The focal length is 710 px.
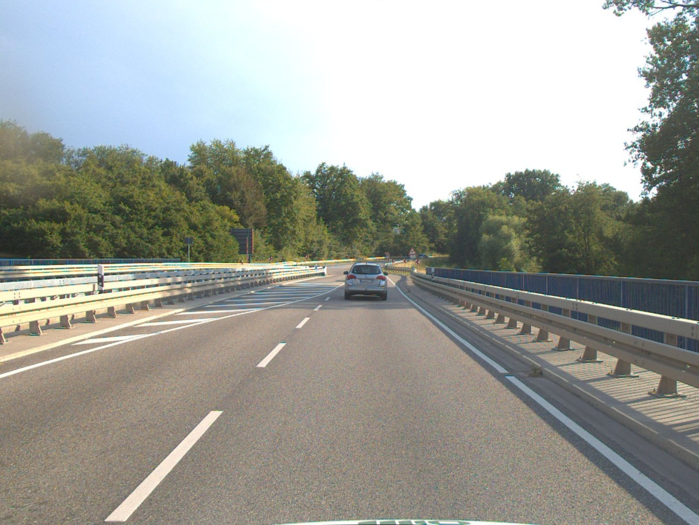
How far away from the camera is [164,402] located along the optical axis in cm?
768

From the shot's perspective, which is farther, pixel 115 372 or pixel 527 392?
pixel 115 372

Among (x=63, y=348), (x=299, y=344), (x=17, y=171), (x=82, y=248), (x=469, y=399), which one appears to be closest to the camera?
(x=469, y=399)

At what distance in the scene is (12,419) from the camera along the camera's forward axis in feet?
22.1

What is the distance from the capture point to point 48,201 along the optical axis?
77.6 meters

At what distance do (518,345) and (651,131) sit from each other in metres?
40.9

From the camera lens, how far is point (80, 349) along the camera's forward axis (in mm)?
12169

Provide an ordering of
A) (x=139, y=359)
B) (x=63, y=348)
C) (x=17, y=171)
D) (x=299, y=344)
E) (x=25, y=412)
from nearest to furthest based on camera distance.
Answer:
(x=25, y=412) → (x=139, y=359) → (x=63, y=348) → (x=299, y=344) → (x=17, y=171)

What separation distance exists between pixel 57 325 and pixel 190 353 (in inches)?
207

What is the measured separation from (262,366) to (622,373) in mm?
4960

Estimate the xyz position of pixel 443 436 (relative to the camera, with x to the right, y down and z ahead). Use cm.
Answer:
(83, 147, 623)

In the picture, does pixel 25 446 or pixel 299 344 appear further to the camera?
pixel 299 344

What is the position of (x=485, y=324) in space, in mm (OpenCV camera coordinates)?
(3243, 1409, 16706)

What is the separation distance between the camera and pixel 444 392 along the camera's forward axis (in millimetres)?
8388

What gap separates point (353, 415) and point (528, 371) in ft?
12.8

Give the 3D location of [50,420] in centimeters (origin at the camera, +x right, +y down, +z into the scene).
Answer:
(-281, 142, 677)

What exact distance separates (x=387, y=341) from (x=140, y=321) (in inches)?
248

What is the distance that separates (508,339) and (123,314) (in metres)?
10.3

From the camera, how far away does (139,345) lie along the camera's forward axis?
41.7 ft

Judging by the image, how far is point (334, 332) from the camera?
1559 cm

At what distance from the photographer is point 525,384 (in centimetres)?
888

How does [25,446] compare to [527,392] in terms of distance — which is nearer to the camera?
[25,446]

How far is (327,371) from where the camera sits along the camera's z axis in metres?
9.98
